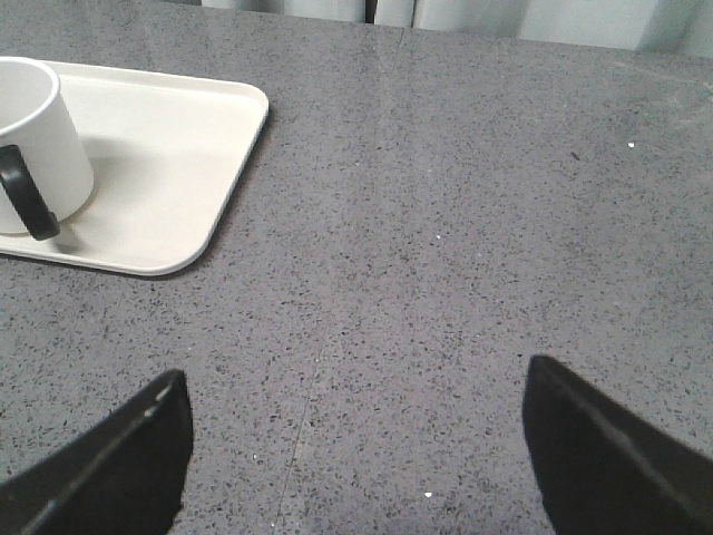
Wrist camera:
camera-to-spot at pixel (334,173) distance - 17.3 inches
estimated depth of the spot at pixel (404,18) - 23.5 inches
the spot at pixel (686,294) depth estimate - 14.1 inches
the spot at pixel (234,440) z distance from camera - 11.6 inches
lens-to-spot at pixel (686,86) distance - 20.5 inches
